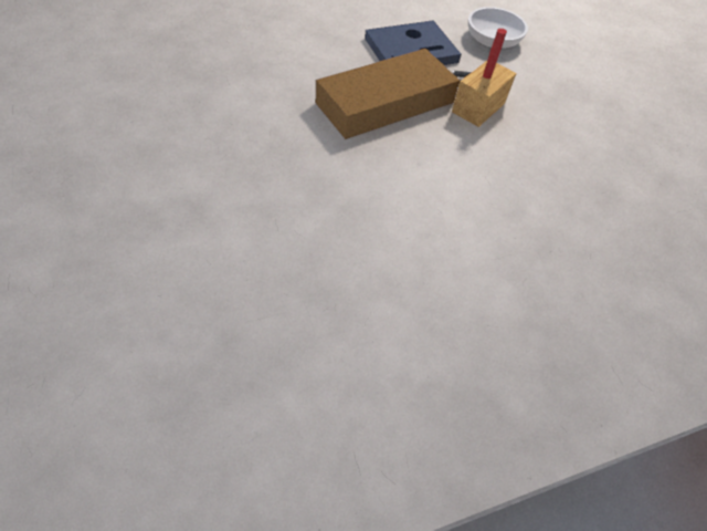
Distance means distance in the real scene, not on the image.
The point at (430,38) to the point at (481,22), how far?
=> approximately 0.112 m
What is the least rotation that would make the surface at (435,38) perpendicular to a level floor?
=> approximately 90°
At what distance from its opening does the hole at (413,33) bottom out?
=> approximately 0.012 m
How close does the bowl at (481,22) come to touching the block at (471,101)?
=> approximately 0.093 m
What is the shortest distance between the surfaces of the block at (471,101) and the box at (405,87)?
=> approximately 0.008 m
